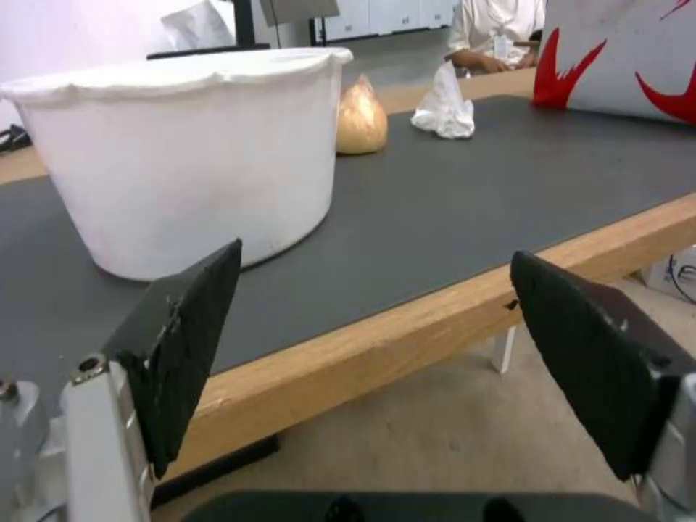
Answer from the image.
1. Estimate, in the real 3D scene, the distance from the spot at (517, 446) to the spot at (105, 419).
117.7 cm
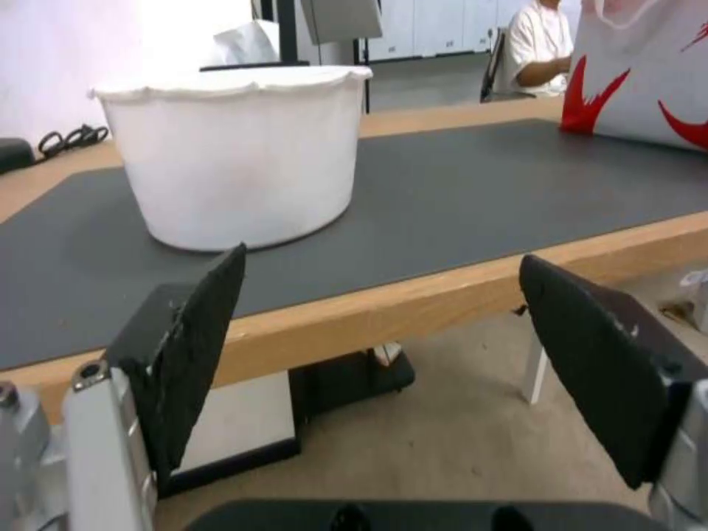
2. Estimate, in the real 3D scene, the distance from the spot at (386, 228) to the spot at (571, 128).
45.7 cm
